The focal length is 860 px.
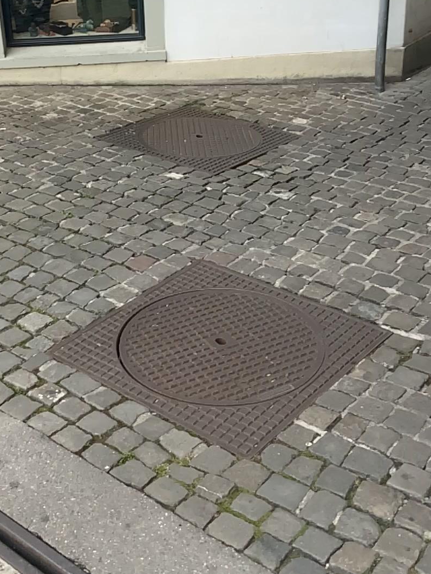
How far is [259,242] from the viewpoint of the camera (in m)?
3.45

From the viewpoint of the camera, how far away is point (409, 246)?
11.3 feet

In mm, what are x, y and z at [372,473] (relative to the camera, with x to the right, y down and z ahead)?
(396, 470, 2256)

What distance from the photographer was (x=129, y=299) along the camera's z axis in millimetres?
3031

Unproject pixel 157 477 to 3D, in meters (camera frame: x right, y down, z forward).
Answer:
(-0.15, 0.49, 2.24)

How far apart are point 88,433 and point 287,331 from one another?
80cm

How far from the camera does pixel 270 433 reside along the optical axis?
2.41 m

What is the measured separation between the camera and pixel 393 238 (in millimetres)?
3513

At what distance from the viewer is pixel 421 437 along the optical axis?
238 centimetres

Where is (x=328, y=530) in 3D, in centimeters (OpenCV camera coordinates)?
(26, 57, 209)

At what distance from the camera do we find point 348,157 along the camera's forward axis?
14.3 ft

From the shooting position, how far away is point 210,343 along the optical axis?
2792mm

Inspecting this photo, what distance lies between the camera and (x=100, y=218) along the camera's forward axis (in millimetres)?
3621
